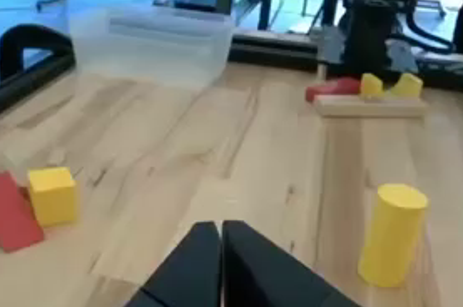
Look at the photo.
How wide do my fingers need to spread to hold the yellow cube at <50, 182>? 0.032m.
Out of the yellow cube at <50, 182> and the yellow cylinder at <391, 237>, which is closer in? The yellow cylinder.
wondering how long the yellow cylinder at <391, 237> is 0.066m.
